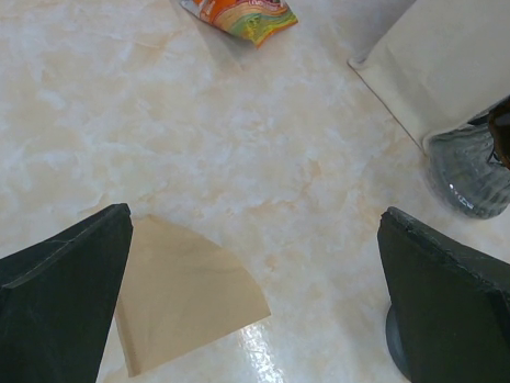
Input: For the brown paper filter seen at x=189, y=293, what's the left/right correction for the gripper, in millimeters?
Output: 48 millimeters to the left.
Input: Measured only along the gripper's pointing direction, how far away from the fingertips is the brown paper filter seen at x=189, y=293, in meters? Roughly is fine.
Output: Looks like 0.06 meters.
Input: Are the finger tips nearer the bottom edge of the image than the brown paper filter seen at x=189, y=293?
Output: No.
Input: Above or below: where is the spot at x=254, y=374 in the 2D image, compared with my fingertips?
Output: The spot at x=254, y=374 appears below the fingertips in the 2D image.
